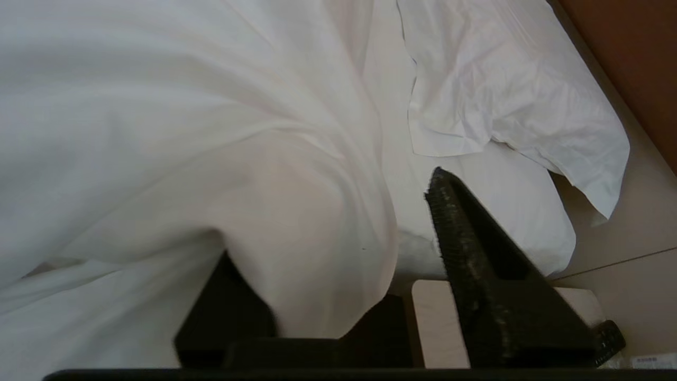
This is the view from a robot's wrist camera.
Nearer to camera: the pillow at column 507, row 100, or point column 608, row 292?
The pillow at column 507, row 100
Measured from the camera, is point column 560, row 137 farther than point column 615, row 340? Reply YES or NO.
NO
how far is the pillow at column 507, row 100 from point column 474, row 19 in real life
5.0in
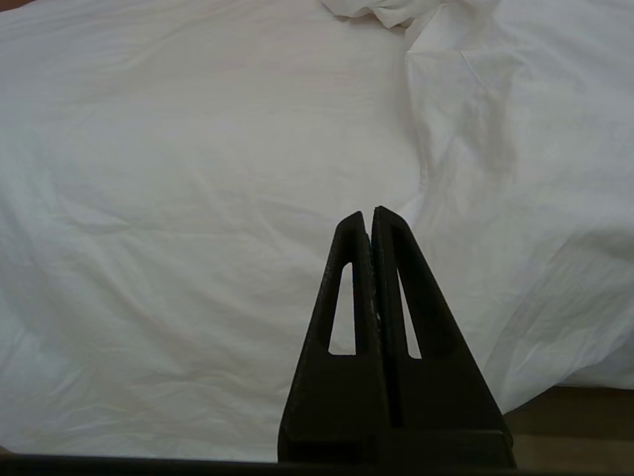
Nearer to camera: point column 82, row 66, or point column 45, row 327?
Point column 45, row 327
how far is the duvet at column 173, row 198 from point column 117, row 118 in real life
5.0in
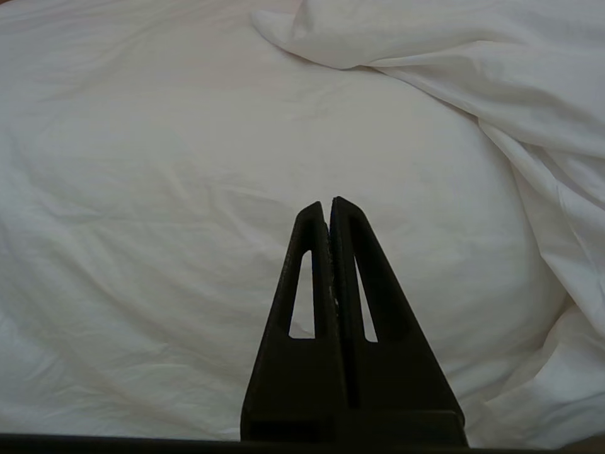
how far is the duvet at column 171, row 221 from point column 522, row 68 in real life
15.3in
